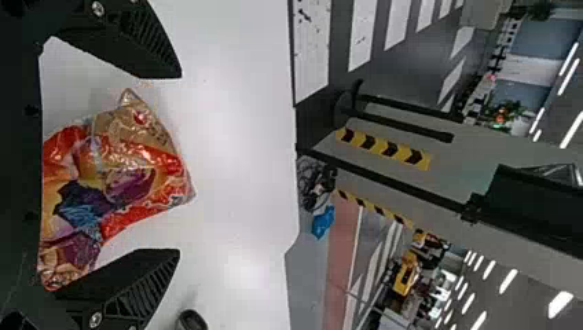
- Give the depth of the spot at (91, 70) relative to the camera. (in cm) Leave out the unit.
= 29.4
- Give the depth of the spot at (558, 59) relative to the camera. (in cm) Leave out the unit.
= 1051.9
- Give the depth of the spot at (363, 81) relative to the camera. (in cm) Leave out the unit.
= 270.0
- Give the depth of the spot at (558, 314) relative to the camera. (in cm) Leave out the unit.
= 406.8
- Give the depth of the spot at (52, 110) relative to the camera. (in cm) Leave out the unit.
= 28.1
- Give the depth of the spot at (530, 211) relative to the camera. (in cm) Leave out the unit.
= 129.5
